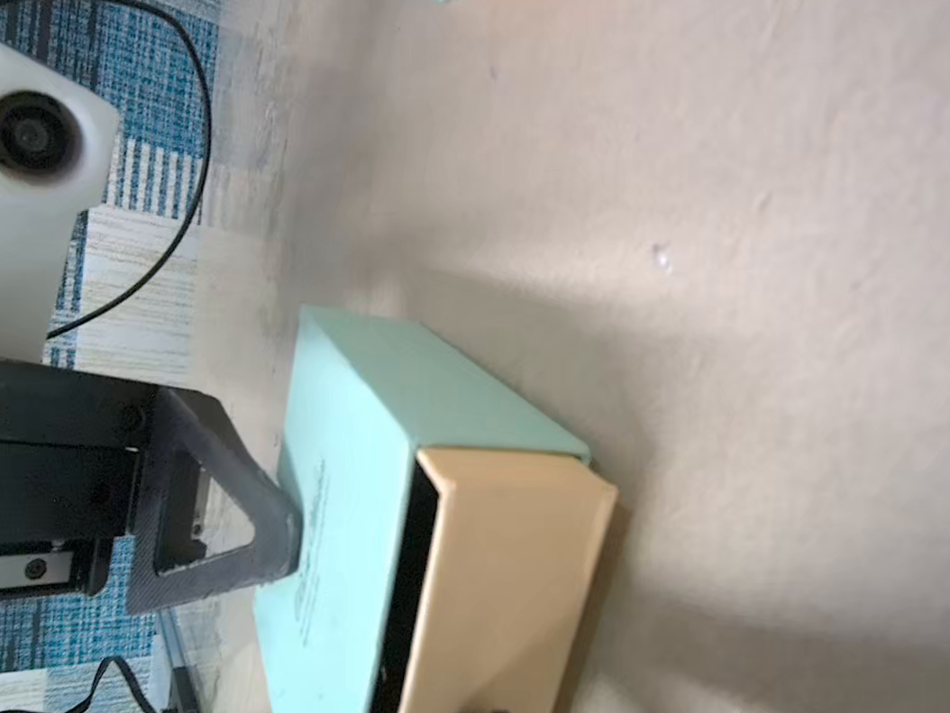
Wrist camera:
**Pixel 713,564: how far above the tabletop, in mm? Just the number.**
0

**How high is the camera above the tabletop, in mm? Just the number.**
82

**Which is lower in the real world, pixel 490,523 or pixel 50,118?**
pixel 490,523

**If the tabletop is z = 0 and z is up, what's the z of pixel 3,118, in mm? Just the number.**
108

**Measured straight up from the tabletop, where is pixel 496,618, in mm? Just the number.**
23

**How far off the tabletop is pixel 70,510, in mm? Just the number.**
86

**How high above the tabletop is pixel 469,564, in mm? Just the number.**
30

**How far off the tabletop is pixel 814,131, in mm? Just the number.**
0

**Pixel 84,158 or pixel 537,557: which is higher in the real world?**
pixel 84,158

